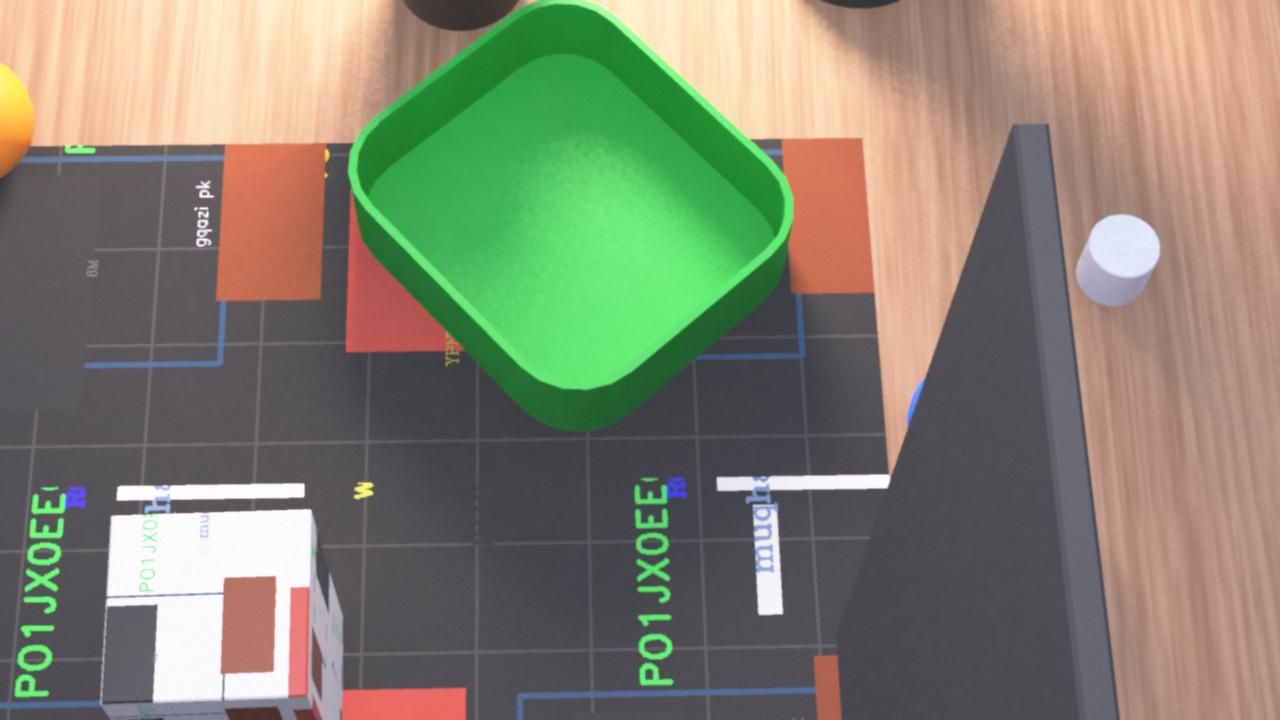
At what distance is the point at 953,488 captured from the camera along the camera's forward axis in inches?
22.66

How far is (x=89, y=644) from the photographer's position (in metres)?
0.94

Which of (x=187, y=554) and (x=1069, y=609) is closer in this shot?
(x=1069, y=609)

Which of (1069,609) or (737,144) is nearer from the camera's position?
(1069,609)

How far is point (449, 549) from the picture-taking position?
3.159ft

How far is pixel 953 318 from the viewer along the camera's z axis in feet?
1.88

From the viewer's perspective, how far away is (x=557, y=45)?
1059 millimetres

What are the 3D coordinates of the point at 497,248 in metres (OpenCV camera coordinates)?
(-0.065, -0.051, 1.021)

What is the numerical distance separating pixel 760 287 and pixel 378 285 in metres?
0.17

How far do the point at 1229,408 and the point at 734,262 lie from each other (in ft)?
0.76

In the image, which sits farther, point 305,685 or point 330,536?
point 330,536

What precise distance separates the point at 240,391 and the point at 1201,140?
0.46m

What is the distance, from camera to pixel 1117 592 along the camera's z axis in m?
0.96

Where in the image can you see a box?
(221,619)

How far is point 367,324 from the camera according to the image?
100.7 cm

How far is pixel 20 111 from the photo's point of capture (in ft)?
3.29

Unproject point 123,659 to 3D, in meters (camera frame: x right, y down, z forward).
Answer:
(-0.186, 0.108, 0.805)

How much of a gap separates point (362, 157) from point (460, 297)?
8.8 cm
